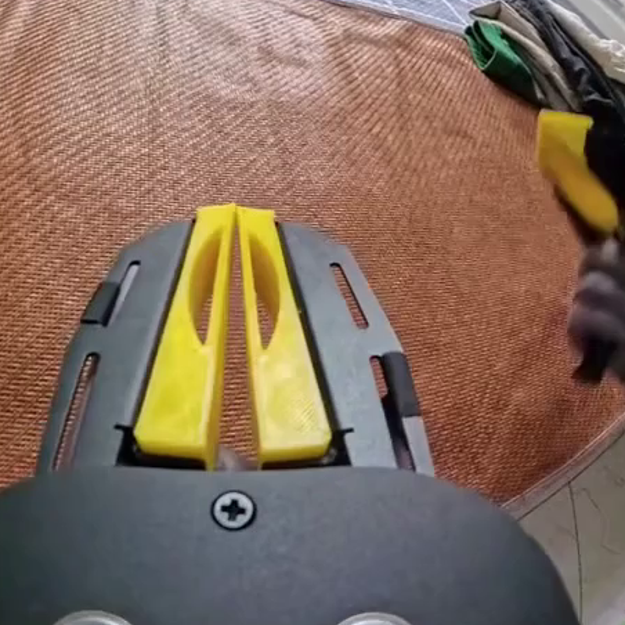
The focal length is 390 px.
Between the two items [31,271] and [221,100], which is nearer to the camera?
[31,271]

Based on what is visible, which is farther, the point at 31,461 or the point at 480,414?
the point at 480,414

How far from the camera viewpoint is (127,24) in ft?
3.26

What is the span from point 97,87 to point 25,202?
0.44 m

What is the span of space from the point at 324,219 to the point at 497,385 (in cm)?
65.5

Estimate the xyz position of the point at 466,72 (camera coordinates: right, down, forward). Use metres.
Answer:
(0.847, -1.155, 1.680)

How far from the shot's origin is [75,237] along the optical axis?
71.7 centimetres

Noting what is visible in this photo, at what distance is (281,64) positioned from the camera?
1188mm

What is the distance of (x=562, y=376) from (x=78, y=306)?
54.15 inches

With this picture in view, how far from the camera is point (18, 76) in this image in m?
0.76

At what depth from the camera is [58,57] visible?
0.84 meters

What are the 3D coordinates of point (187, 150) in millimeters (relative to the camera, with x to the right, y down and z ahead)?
(-320, -414, 908)

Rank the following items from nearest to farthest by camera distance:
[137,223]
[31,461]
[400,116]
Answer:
[31,461] → [137,223] → [400,116]

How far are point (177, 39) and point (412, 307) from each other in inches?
45.37

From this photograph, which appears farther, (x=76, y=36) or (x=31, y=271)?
(x=76, y=36)

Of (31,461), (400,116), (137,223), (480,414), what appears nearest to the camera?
(31,461)

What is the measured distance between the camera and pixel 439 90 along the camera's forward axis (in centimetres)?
151.0

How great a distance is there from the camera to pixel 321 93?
1202mm

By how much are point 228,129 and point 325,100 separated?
1.336 feet

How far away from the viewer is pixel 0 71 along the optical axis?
0.74m

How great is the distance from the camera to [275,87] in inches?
44.31

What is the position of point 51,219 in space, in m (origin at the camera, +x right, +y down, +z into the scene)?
(-0.567, -0.181, 0.708)

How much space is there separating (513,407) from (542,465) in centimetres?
21.7
